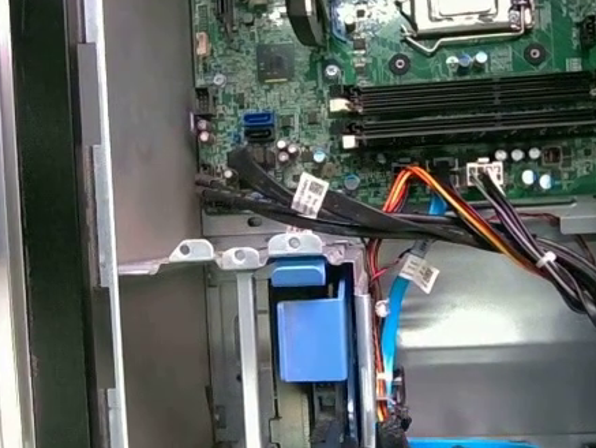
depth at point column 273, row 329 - 177 mm
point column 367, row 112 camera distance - 296 mm
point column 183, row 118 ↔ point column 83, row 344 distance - 166 mm
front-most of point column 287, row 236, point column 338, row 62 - point column 287, row 236
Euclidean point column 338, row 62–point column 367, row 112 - 37 mm
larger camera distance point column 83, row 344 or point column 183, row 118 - point column 183, row 118
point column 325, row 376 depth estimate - 171 mm
